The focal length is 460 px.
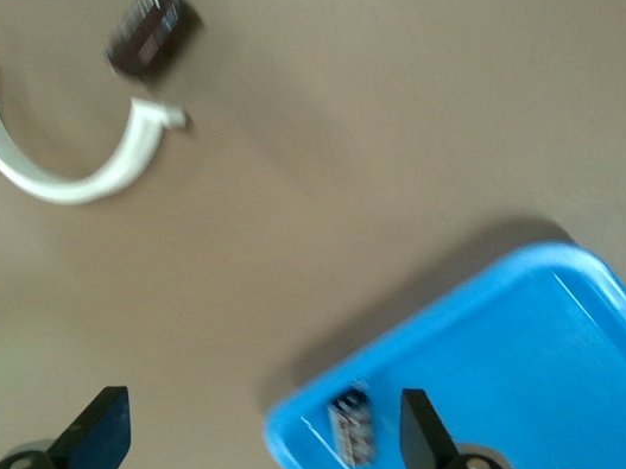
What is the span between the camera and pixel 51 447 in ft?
0.372

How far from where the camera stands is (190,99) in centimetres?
31.9

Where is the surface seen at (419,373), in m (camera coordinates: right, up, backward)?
(0.077, -0.100, -0.333)

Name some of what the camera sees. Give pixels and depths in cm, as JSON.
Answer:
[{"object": "electrolytic capacitor", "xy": [152, 29], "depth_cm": 29.1}, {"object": "white curved clamp", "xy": [62, 190], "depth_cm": 33.5}]

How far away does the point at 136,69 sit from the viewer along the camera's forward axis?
30.3cm

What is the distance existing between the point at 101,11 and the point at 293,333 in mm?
270

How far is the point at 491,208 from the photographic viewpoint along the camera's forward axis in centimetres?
29.4

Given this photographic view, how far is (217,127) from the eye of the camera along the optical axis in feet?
1.050

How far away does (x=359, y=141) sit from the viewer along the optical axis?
30.1cm

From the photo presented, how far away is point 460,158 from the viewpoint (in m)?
0.290

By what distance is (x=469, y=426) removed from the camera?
335 millimetres

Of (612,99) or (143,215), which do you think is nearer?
(612,99)

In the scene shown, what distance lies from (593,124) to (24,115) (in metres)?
0.399

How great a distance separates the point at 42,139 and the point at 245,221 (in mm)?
179

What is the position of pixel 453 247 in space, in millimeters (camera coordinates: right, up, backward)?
(92, -9, -306)

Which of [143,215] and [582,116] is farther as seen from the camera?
[143,215]

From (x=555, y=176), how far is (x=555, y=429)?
0.176 metres

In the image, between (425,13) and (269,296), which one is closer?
(425,13)
